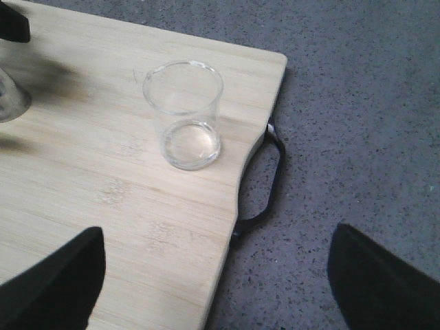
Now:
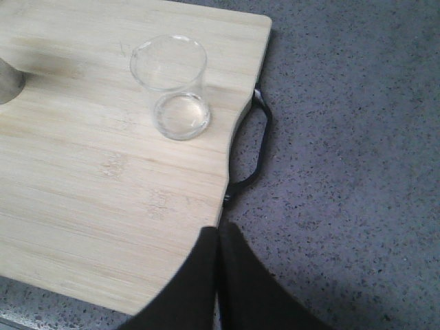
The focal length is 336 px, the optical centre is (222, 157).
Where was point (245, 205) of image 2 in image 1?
[253, 245]
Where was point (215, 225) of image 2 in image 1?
[220, 265]
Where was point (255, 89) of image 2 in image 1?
[268, 123]
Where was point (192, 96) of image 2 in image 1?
[204, 126]
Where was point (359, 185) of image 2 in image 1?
[378, 232]
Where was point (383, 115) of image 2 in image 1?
[402, 158]
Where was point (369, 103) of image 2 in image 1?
[387, 145]
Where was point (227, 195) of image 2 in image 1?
[234, 233]
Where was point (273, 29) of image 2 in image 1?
[287, 68]
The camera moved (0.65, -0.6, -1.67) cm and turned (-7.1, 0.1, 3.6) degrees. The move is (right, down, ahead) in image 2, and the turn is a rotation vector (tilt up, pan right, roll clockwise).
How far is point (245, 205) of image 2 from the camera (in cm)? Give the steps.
Same point in image 1: (253, 245)
Lens distortion: small
Without the rotation = (253, 245) rotated by (7.1, -0.1, -3.6) degrees = (256, 200)
Shift in x = 256 − 245 = 11 px
Pixels from centre = 256 − 222 = 34 px
Depth = (focal length × move right − pixels from centre × move ahead) / shift = (336 × 0.65 − 34 × (-1.67)) / 11 = (218.4 − (-56.78)) / 11 = 275.18 / 11 = 25.0 cm
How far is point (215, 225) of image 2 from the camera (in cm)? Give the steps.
Same point in image 1: (220, 265)
Lens distortion: small
Without the rotation = (220, 265) rotated by (7.1, -0.1, -3.6) degrees = (225, 221)
Shift in x = 225 − 215 = 10 px
Pixels from centre = 225 − 222 = 3 px
Depth = (focal length × move right − pixels from centre × move ahead) / shift = (336 × 0.65 − 3 × (-1.67)) / 10 = (218.4 − (-5.01)) / 10 = 223.41 / 10 = 22.3 cm
